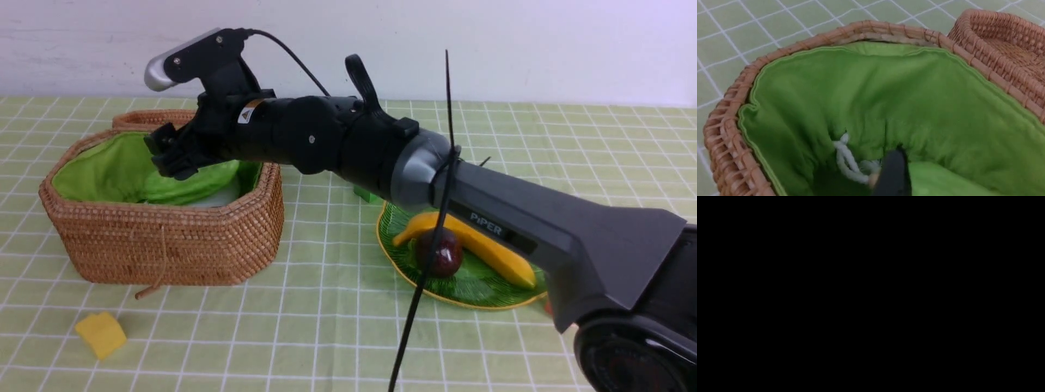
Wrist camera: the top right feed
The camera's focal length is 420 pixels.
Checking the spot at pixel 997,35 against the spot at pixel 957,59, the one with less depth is the spot at pixel 957,59.
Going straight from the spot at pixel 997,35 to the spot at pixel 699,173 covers 28.0cm.
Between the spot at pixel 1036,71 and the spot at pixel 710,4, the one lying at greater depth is the spot at pixel 710,4.
